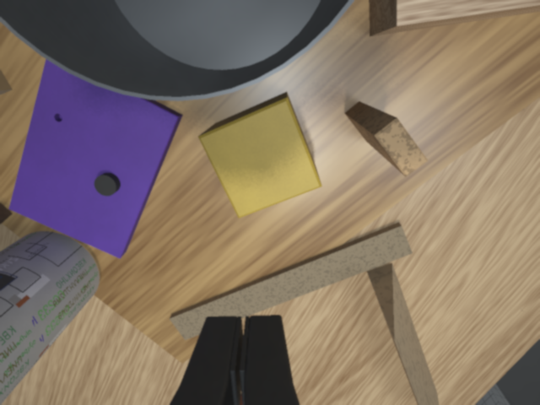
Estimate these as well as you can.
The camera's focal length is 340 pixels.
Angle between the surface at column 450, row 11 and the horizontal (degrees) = 0 deg
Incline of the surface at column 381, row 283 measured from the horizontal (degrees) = 90 deg
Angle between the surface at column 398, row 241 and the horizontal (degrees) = 0 deg
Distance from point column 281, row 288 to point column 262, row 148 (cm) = 12cm
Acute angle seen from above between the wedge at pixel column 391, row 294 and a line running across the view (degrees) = 67 deg
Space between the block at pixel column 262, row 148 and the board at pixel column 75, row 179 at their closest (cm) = 2cm
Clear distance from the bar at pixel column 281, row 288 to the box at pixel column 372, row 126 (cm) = 6cm
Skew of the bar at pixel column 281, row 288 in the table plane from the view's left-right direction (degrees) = 27 deg
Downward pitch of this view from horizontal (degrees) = 68 deg
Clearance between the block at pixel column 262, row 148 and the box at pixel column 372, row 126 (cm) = 3cm
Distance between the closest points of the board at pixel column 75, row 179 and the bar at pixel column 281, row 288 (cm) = 6cm
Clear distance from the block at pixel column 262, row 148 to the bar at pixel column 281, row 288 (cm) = 6cm
